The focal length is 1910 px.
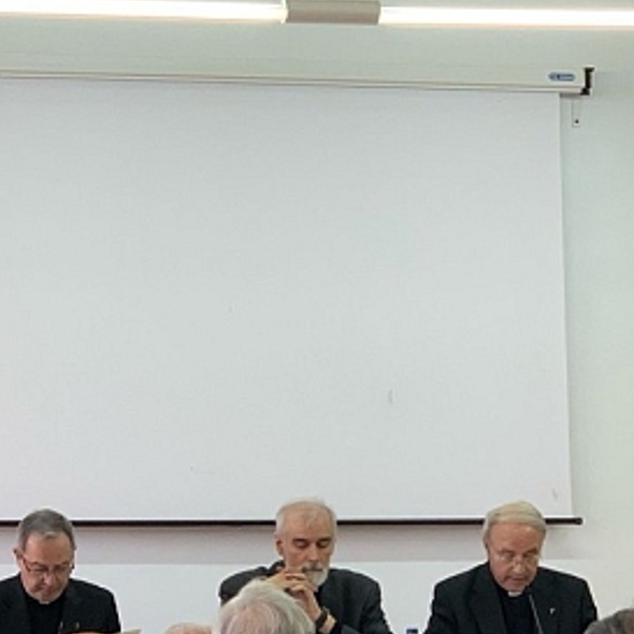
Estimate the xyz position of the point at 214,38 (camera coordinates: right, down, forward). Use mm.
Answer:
(-419, -1139, 7839)

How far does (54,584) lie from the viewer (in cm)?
649

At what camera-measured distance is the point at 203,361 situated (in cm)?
760

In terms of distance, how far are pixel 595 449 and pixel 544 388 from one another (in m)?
0.35

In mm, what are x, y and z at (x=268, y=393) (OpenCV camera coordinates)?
(-195, 306, 7625)

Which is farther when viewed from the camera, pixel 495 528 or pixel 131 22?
pixel 131 22

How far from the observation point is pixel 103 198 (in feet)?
25.0

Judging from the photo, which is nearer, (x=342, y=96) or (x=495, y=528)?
(x=495, y=528)

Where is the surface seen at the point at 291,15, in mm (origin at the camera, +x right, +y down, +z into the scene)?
(-87, -1023, 6507)

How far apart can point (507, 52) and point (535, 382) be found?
1407 millimetres

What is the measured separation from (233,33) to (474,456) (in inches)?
78.2

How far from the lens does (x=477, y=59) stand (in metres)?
8.06

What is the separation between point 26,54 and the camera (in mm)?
7609

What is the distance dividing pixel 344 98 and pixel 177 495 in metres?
1.77

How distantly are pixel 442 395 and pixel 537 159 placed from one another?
1071mm

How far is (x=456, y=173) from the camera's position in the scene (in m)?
7.90

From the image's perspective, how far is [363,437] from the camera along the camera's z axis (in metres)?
7.67

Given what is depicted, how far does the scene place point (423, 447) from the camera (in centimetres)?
771

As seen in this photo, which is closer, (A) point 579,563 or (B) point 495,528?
(B) point 495,528

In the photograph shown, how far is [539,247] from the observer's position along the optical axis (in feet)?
25.9

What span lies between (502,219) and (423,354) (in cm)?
65
